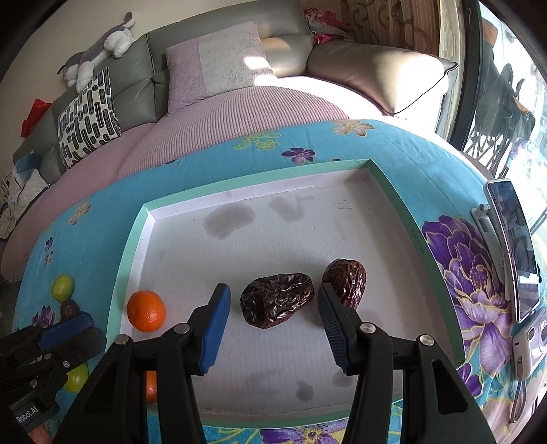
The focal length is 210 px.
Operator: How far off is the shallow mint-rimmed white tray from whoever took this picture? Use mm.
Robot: 221
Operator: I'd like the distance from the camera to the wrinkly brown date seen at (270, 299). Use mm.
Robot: 136
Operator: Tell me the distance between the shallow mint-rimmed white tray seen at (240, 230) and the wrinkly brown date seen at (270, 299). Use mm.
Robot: 103
